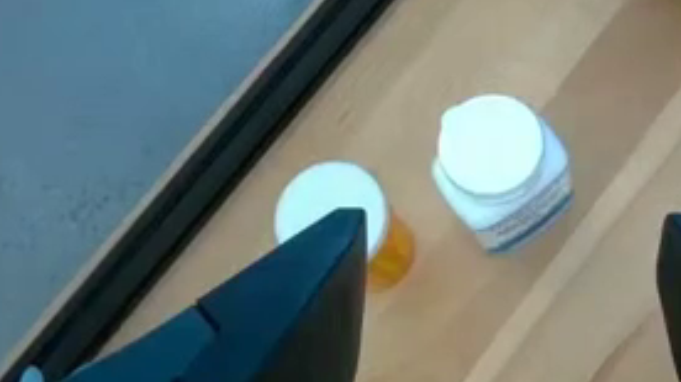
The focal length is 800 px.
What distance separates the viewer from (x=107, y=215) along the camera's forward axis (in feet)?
4.67

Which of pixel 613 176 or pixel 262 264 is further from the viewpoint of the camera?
pixel 613 176

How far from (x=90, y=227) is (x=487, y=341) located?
3.874ft

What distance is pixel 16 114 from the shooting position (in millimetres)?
1551

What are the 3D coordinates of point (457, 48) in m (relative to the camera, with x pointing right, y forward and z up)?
(0.059, 0.392, 0.072)

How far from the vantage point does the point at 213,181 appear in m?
0.40

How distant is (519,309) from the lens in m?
0.35

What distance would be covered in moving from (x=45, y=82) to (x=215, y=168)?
4.159 ft

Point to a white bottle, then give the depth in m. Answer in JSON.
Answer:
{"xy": [494, 166], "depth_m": 0.285}

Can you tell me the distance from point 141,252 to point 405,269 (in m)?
0.13

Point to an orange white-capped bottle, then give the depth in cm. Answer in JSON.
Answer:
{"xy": [314, 191], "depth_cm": 32.1}

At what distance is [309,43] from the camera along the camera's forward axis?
0.40 metres

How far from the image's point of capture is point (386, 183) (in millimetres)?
385

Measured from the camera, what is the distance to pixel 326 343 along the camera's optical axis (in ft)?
0.28

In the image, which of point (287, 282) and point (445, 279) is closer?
point (287, 282)

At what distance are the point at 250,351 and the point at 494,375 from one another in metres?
0.29

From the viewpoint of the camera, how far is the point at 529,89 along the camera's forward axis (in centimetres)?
37.5

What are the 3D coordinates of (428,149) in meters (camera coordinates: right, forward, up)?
(0.043, 0.383, 0.020)
